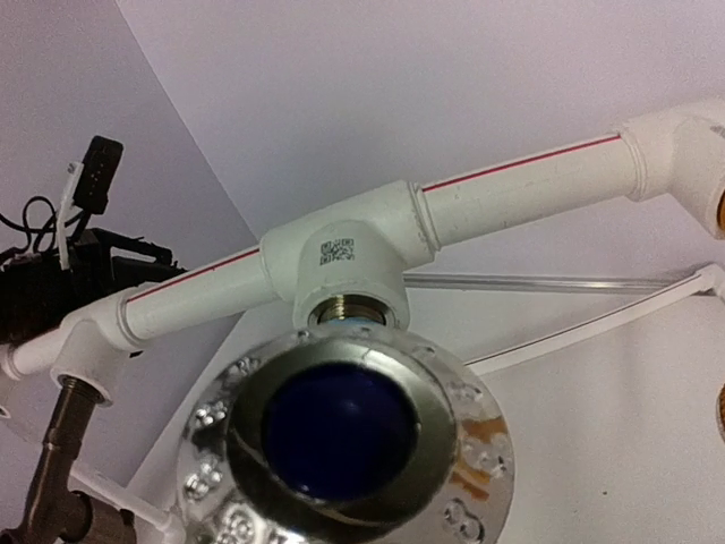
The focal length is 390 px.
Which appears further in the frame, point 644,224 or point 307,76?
point 307,76

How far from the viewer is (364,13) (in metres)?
0.44

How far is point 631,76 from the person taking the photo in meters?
0.34

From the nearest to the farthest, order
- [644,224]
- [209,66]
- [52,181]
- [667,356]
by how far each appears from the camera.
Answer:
[667,356] → [644,224] → [52,181] → [209,66]

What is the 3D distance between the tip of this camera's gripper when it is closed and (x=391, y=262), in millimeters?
67

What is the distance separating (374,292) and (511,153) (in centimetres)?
46.6

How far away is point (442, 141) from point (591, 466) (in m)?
0.47

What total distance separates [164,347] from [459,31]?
2.412ft

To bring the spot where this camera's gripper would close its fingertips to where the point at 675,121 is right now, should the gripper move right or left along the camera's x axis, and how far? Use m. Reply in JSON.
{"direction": "right", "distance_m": 0.125}

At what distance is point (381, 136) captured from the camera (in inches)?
22.53

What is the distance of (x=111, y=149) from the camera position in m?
0.23

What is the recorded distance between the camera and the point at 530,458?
39.8 cm

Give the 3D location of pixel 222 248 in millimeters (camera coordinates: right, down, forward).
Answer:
(-289, -54, 827)

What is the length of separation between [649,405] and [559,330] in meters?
0.18

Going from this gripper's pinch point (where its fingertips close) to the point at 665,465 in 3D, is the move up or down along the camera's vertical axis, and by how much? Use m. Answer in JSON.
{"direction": "down", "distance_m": 0.168}

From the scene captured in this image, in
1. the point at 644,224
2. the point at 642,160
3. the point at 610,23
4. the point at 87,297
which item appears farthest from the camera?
the point at 644,224

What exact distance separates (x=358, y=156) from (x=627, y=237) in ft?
1.46

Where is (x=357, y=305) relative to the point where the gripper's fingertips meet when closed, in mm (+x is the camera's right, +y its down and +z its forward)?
(-1, -42, 23)

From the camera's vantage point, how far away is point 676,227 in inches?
16.96

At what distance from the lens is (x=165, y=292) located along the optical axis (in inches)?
6.53

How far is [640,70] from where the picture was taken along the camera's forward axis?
329 millimetres

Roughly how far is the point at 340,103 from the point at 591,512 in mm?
640

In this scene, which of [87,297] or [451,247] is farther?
[451,247]

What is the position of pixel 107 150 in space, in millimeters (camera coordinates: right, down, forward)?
(-173, -86, 227)

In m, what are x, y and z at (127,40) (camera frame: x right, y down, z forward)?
(-0.451, -0.463, 0.590)

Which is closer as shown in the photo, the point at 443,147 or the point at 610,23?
the point at 610,23

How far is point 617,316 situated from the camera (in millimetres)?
463
